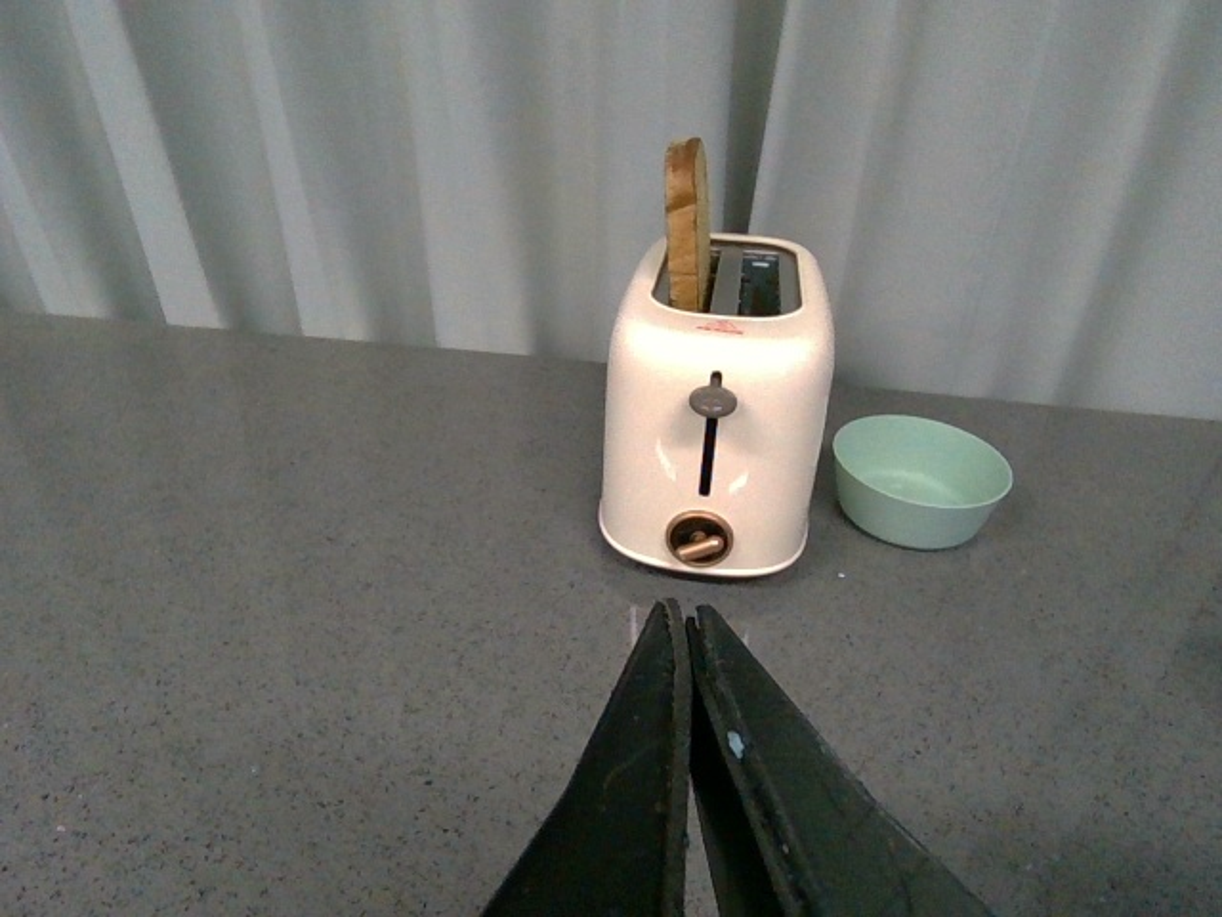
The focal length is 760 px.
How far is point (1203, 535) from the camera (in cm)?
52.9
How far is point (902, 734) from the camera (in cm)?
37.9
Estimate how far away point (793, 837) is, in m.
0.061
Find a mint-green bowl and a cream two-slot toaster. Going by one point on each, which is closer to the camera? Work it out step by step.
Mint-green bowl: at (923, 482), depth ≈ 57.2 cm
Cream two-slot toaster: at (715, 390), depth ≈ 38.0 cm
Depths: 38.0 < 57.2
Answer: cream two-slot toaster
